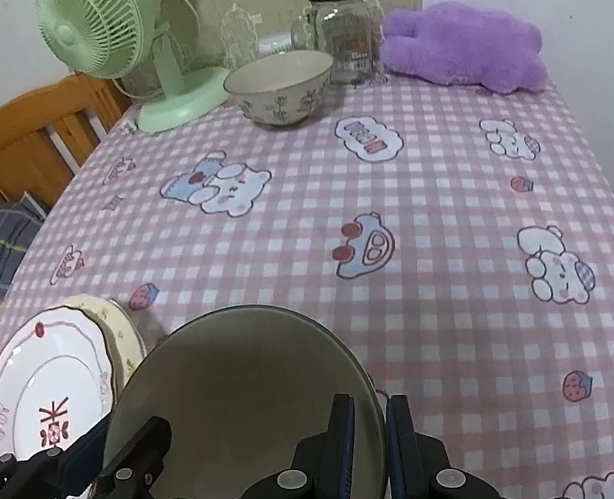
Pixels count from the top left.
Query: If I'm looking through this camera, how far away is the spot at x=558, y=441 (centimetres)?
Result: roughly 17 cm
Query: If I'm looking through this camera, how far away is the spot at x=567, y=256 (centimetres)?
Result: roughly 25 cm
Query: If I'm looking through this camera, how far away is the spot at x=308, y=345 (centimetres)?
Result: roughly 13 cm
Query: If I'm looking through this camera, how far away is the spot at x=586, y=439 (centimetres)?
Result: roughly 16 cm
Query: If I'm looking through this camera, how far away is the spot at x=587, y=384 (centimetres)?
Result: roughly 19 cm
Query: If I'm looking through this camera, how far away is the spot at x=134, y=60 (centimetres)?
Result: roughly 40 cm
